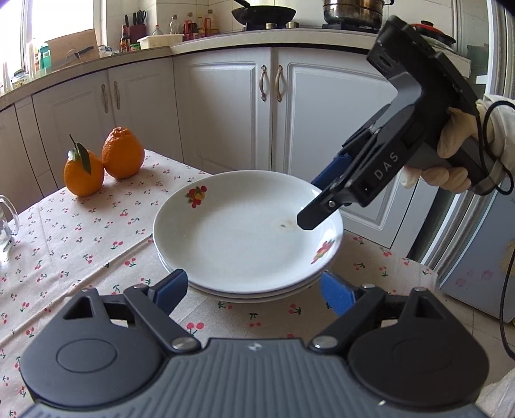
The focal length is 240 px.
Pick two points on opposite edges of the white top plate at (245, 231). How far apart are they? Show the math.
True size ≈ 16.5 cm
Edges: (155, 247), (343, 224)
Size in pixels = √((343 - 155)² + (247 - 224)²) = 189 px
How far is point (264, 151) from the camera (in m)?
0.98
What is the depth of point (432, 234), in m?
0.70
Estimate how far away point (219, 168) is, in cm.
122.5
